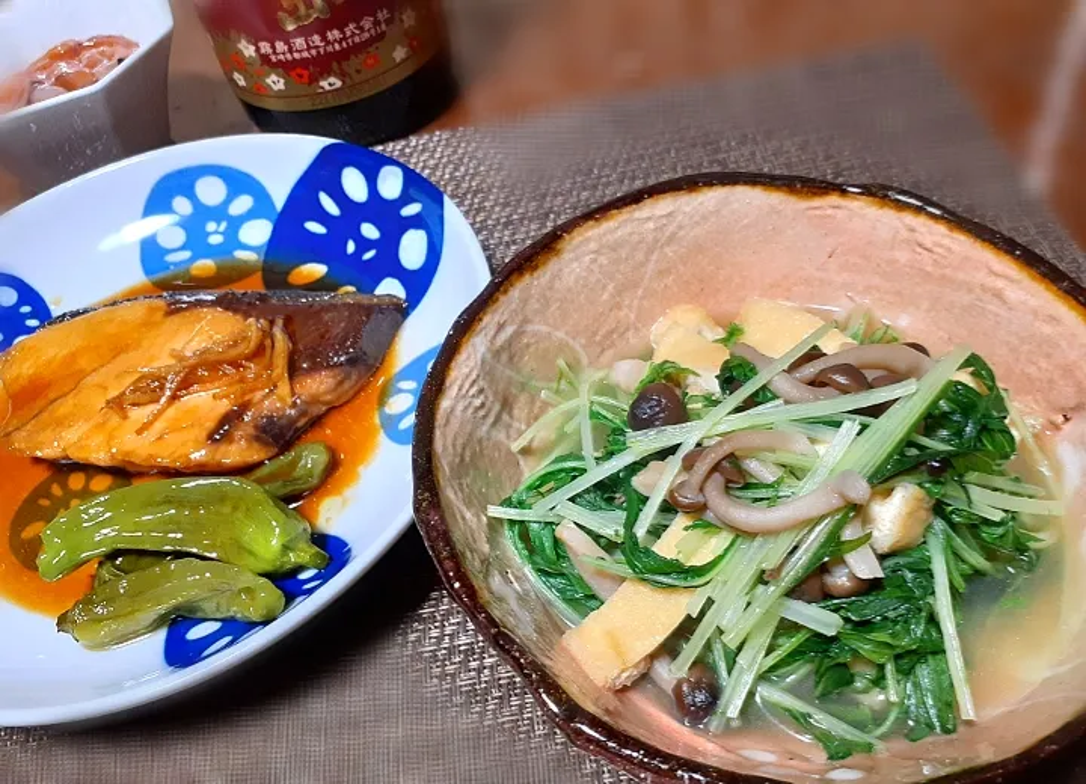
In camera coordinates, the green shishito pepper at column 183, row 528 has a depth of 35.0 centimeters.
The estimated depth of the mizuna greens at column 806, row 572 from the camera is 29.1 centimeters.
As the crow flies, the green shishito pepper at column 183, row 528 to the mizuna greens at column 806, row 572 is 16.4 centimeters.
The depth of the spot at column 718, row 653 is 29.7 centimeters.
